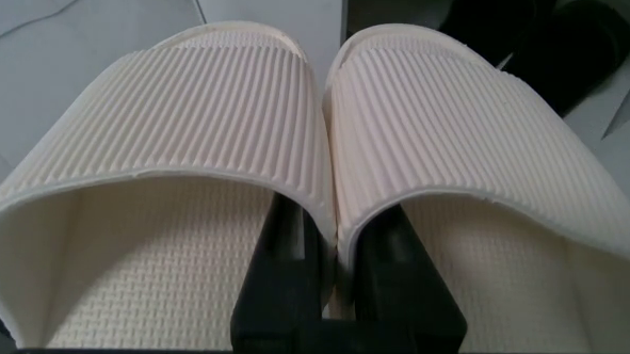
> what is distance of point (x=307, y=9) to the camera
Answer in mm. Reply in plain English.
Point (x=307, y=9) is at a depth of 402 millimetres.
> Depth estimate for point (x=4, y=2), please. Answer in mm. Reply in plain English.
From the lens, point (x=4, y=2) is about 1184 millimetres away.
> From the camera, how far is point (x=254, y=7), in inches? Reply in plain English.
Point (x=254, y=7) sits 18.3 inches from the camera.
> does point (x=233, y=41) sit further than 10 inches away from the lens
no
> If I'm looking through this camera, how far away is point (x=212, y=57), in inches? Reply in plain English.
Point (x=212, y=57) has a depth from the camera of 5.1 inches.
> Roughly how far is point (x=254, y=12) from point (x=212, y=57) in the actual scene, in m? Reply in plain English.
distance from point (x=254, y=12) to point (x=212, y=57) is roughly 0.390 metres
